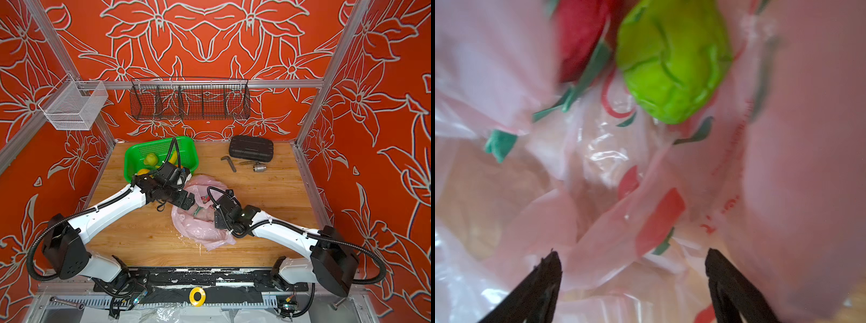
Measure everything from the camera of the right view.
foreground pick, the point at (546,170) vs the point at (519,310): the point at (519,310)
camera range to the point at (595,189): 16.0 cm
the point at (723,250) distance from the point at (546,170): 16.4 cm
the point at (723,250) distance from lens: 14.3 cm
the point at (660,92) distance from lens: 10.5 cm
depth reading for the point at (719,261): 8.7 cm
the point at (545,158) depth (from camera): 16.4 cm
